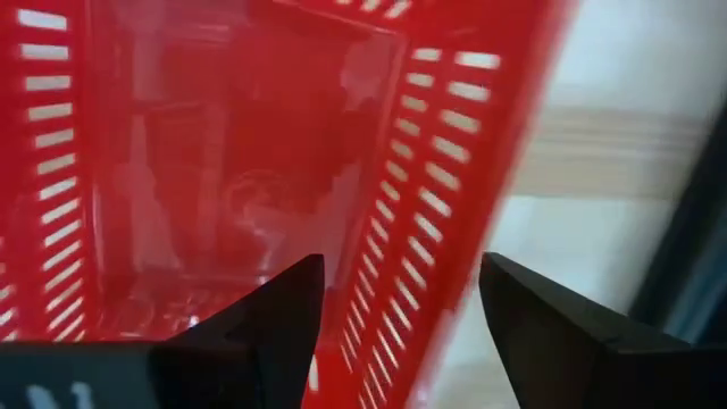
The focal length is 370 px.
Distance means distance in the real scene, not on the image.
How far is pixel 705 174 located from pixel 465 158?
0.14m

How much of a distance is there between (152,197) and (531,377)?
0.15m

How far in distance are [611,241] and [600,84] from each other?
0.277 feet

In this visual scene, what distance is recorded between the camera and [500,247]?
176 mm

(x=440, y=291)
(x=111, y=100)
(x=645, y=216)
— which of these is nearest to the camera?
(x=440, y=291)

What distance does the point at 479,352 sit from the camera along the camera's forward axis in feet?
0.68

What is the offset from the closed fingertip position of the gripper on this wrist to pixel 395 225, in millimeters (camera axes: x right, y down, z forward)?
(1, -11, 26)

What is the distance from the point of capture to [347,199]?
0.522 feet

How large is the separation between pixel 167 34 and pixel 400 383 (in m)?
0.15

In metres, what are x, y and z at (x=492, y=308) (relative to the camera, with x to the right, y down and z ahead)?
(0.033, 0.027, 0.097)

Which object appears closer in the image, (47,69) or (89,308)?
(47,69)

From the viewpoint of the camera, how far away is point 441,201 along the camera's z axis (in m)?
0.11

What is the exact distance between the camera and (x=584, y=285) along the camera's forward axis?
0.20 meters

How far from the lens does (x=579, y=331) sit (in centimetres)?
6.4

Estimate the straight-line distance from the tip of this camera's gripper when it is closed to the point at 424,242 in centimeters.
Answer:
1.5

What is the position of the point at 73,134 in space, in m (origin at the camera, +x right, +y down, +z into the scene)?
(-0.103, -0.025, 0.130)

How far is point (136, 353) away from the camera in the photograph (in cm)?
3.5

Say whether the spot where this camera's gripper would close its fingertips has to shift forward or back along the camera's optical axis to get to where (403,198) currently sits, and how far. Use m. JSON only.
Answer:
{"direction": "forward", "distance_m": 0.022}

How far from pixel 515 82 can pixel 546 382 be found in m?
0.07

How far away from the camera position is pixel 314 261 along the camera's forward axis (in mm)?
97

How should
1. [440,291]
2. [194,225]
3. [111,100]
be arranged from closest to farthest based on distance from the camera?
[440,291] → [111,100] → [194,225]

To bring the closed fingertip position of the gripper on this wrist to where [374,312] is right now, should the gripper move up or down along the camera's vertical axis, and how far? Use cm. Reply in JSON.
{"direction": "down", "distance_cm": 2.4}

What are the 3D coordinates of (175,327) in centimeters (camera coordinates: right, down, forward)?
(-8.6, 5.6, 16.8)

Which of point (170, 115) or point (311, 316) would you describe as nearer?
point (311, 316)

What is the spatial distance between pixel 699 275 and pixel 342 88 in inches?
8.07

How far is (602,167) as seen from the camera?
0.17 m
